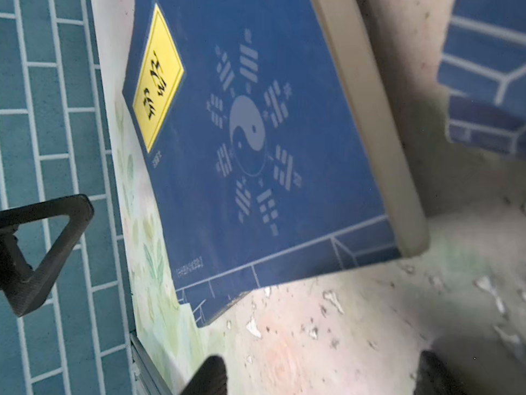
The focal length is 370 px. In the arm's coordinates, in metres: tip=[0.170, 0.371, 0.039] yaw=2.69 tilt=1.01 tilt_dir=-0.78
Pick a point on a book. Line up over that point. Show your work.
Book: at (282, 185)
Spot straight below the gripper: (383, 336)
Gap right in the image ≈ -0.020 m
Gap up in the image ≈ 0.041 m
Image right, in the arm's axes = (cos(yaw), sin(yaw)) = (cos(2.69), sin(2.69)) = (-0.900, 0.436)
Image up, in the arm's axes = (-sin(yaw), cos(yaw)) = (-0.436, -0.900)
Move = gap right × image right + gap up × image up = -0.020 × (-0.900, 0.436) + 0.041 × (-0.436, -0.900) = (0.000, -0.046) m
New position = tip + move = (0.170, 0.371) + (0.000, -0.046) = (0.170, 0.325) m
Length of the move = √(0.000² + (-0.046)²) = 0.046 m
Lined up already (within 0.02 m)? 0.046 ≥ 0.02, so no
